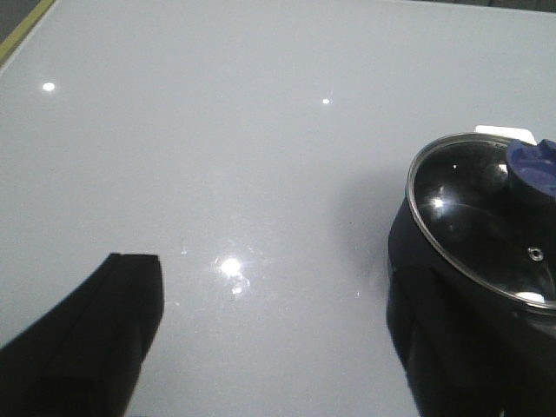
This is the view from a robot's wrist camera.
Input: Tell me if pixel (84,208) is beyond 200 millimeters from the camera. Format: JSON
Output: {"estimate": true}
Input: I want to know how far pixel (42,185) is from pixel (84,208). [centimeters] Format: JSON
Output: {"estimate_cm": 5.6}
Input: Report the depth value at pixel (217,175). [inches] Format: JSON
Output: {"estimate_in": 18.3}
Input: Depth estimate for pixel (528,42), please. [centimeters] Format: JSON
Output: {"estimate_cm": 70.3}
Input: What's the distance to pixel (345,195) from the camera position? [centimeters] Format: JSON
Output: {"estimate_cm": 45.8}
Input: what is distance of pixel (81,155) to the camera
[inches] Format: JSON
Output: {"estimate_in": 18.4}
